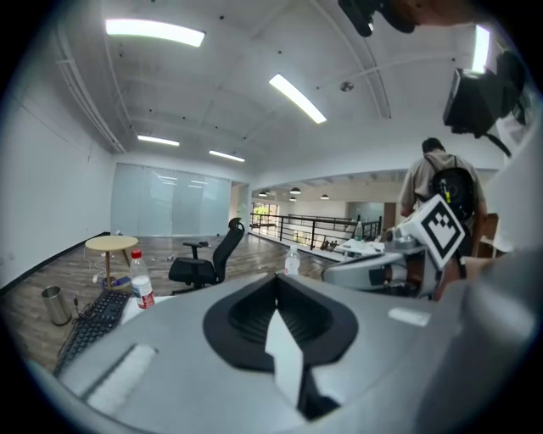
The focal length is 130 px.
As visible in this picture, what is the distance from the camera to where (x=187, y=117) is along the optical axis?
2584 millimetres

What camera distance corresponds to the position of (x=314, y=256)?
289.8 centimetres

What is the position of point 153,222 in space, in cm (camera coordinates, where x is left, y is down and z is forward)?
(358.7, 27.8, 307.6)

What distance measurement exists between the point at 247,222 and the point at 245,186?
60.39 inches

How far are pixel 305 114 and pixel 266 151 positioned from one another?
2182 millimetres

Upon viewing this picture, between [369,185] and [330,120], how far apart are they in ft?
10.16

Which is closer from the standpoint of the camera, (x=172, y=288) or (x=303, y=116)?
(x=172, y=288)

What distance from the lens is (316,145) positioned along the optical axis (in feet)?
9.82

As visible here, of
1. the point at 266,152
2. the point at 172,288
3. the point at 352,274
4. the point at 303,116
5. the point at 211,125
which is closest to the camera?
the point at 352,274

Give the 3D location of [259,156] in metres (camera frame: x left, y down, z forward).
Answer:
(0.482, -2.260, 4.760)

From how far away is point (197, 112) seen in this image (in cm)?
247.3

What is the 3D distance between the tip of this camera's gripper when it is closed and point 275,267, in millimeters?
2313

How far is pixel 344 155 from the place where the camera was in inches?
97.15

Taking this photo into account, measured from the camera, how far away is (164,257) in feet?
6.56

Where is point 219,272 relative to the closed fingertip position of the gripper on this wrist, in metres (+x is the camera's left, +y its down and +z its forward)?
(0.520, 0.530, 1.026)

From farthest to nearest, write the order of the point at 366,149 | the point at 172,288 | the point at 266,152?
the point at 266,152, the point at 366,149, the point at 172,288

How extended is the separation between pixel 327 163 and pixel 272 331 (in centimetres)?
323.9

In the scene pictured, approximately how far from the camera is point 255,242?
12.578 feet

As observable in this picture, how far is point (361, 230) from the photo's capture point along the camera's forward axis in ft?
3.99

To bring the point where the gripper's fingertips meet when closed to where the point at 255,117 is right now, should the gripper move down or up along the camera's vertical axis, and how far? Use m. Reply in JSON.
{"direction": "up", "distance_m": 2.517}

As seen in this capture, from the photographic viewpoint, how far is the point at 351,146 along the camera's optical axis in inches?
91.69

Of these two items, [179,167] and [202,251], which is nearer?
[202,251]

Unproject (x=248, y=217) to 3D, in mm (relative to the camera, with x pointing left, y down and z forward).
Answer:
(896, 153, 4844)

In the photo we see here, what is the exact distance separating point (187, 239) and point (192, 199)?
1.32 meters

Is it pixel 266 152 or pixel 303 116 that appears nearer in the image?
pixel 303 116

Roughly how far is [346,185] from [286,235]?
3.25 m

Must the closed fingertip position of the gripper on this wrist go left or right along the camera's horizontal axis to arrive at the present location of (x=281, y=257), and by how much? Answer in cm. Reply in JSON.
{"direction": "right", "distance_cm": 21.3}
